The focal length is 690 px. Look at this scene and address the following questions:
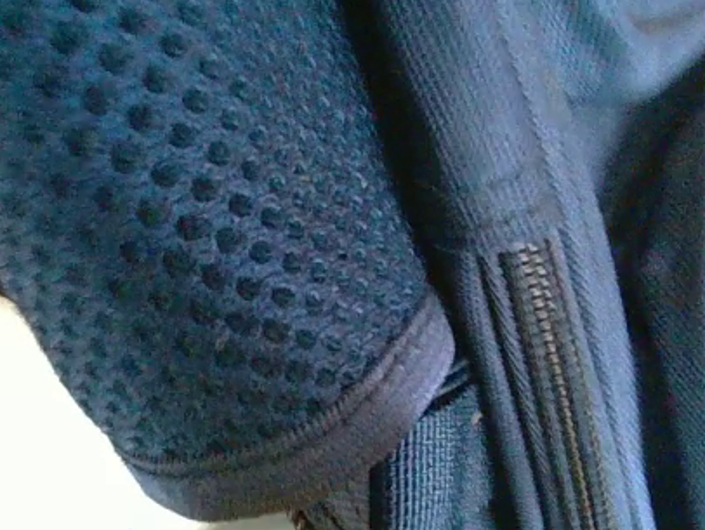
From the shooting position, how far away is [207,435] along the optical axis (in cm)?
6.6

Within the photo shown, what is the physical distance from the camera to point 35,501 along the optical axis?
12.7 centimetres

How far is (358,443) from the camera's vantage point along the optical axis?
6.9 centimetres

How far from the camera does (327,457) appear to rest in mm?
67

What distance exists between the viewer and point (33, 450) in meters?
0.127

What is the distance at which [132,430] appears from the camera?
0.218 feet

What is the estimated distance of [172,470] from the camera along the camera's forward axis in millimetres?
67

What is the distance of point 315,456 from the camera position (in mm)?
67

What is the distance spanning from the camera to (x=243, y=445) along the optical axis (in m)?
0.066
